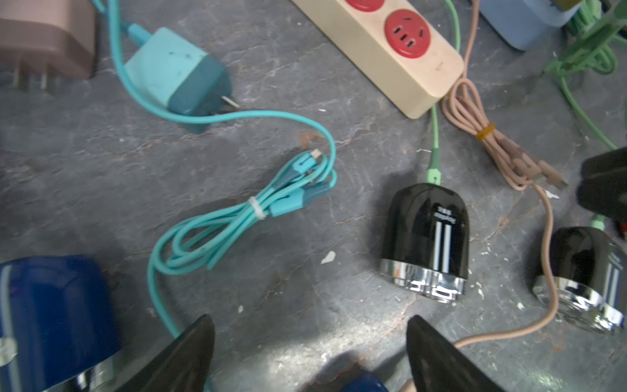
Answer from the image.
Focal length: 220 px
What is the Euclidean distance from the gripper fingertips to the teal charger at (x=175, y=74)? Approximately 14.5 centimetres.
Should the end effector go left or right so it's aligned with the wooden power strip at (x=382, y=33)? Right.
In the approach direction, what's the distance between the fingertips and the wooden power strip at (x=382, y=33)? Approximately 12.8 centimetres.
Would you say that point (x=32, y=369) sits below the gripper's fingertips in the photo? Yes.
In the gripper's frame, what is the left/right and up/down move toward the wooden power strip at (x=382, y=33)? Right by 5.1 centimetres / up by 11.6 centimetres.
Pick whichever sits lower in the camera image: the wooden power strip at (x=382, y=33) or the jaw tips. The jaw tips.
